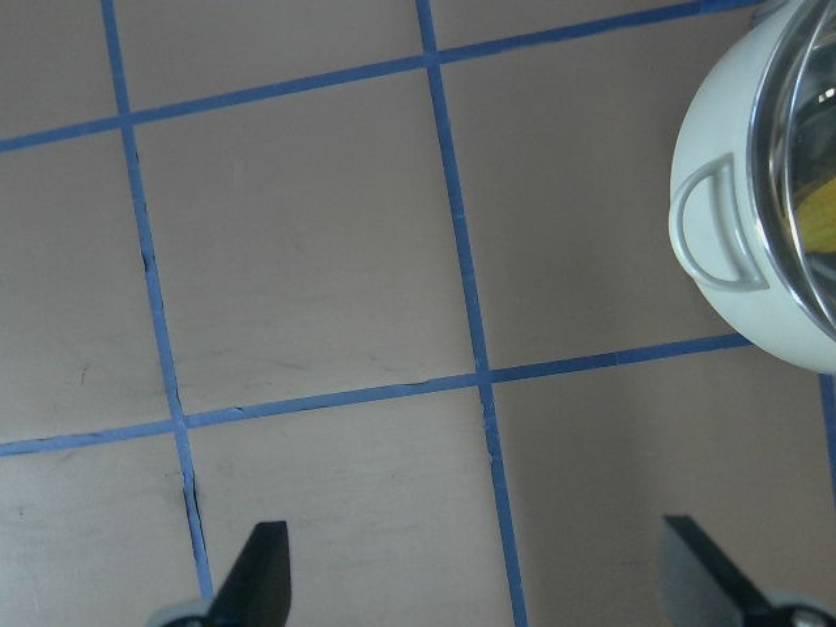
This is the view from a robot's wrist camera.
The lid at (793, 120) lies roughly 10.9 in from the fingertips.
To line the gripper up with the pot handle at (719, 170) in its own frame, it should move 5.7 in right and 4.6 in up.
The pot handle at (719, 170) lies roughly 9.9 in from the fingertips.
